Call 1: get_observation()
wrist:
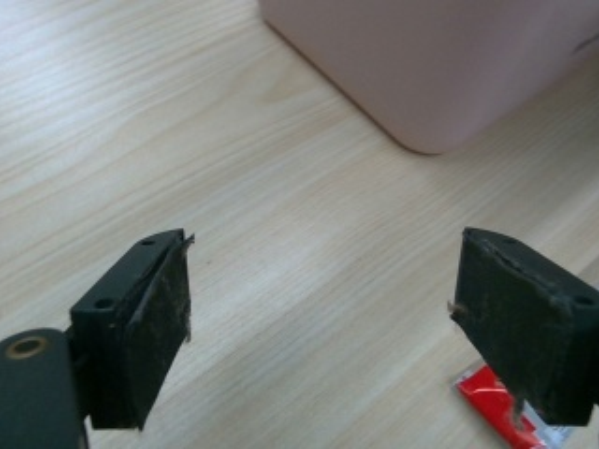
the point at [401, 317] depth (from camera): 6.1 inches
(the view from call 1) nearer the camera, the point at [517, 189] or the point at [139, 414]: The point at [139, 414]
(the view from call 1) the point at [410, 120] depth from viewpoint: 7.2 inches
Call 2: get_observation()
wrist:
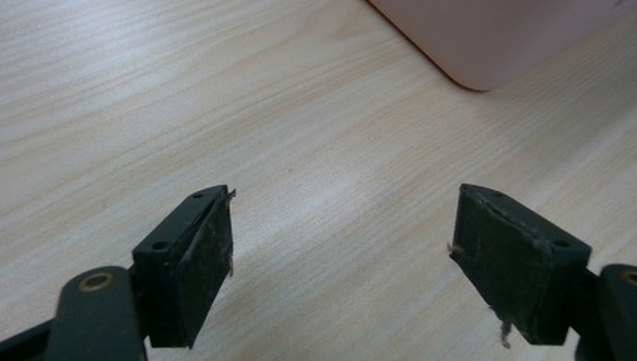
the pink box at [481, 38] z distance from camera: 6.1 inches
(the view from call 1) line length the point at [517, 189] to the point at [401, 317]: 3.4 inches
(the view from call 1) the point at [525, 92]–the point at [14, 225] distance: 9.2 inches
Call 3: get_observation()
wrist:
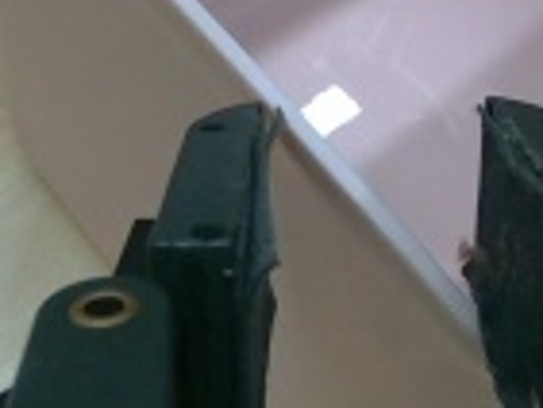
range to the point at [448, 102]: 10.3 inches
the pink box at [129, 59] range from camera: 5.5 inches
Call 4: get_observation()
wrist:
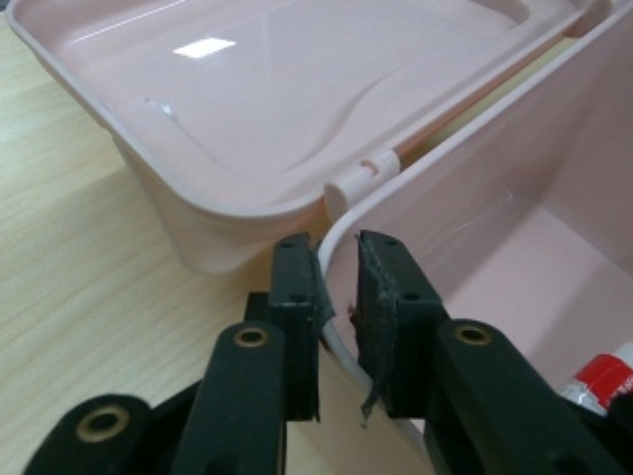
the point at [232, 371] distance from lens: 2.5 inches
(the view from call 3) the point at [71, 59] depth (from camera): 6.5 inches
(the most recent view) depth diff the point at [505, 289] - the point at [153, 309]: 1.6 inches
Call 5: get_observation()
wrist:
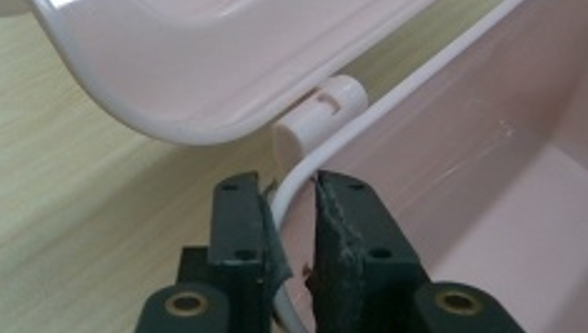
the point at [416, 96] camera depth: 5.5 inches
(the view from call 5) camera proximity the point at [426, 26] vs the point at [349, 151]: The point at [349, 151]
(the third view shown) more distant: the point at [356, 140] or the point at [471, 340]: The point at [356, 140]
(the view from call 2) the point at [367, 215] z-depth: 5.5 inches
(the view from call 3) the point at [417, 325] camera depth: 3.9 inches
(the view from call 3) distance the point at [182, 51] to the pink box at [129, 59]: 1.1 inches
